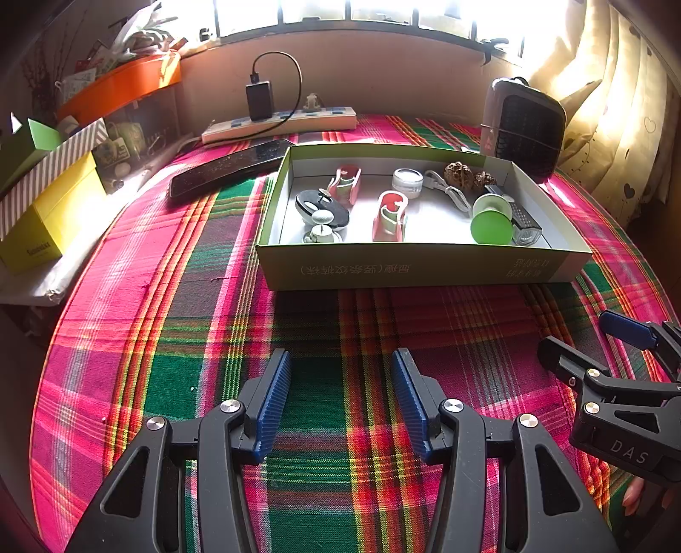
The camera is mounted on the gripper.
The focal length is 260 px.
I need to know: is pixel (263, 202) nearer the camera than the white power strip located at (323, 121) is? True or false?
True
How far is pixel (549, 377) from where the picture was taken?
11.3 centimeters
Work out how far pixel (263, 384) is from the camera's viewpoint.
9.0 centimeters
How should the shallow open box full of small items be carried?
Keep it level, supporting both sides
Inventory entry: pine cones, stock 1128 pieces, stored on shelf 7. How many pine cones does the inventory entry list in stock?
The entry lists 1128 pieces in stock.
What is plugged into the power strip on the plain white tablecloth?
A black adapter, but the tablecloth is colorful plaid
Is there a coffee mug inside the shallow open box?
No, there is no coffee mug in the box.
